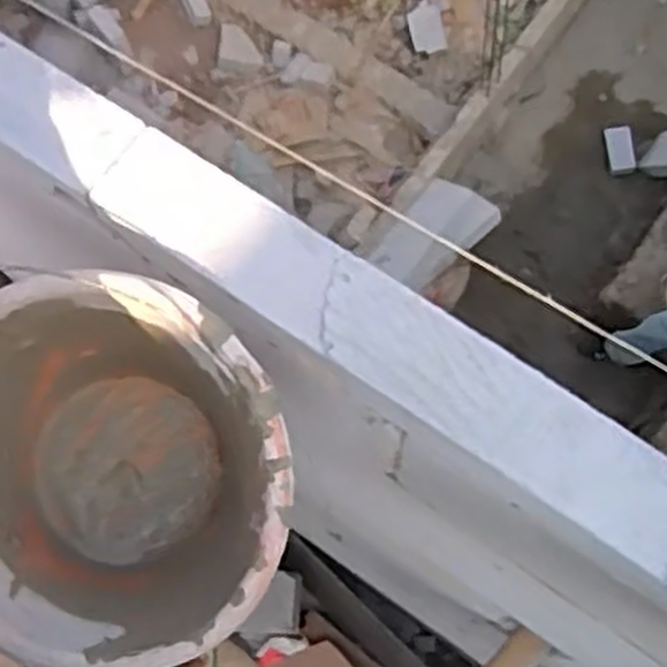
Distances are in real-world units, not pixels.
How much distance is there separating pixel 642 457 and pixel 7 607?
1.429 ft

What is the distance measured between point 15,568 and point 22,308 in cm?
18.4

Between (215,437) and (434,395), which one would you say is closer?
(434,395)

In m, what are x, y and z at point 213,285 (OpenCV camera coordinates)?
(-0.087, -0.035, 0.647)

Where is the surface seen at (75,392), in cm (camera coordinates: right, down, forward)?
(-21.5, 5.0, 73.6)

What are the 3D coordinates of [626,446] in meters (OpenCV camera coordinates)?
(0.201, 0.078, 0.597)

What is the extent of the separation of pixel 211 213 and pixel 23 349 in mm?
170

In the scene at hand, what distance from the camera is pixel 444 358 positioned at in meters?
0.62

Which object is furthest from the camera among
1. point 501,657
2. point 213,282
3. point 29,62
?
point 501,657

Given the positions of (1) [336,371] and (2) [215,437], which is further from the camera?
(2) [215,437]

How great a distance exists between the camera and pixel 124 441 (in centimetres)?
74.0

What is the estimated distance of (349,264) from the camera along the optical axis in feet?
2.12

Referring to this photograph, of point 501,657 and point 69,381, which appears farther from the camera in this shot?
point 501,657

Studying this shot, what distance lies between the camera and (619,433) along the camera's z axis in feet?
1.97

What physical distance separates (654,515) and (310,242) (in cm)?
30.9

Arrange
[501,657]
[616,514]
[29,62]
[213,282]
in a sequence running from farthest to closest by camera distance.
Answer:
[501,657], [29,62], [213,282], [616,514]

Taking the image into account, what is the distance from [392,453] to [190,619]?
27.5 cm

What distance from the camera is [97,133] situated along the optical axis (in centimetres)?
69.2

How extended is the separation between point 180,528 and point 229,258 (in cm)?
23.4

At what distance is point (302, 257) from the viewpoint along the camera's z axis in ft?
2.13

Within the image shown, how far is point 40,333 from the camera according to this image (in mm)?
624

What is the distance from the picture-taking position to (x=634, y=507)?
23.03 inches

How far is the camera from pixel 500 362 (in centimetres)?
62.2
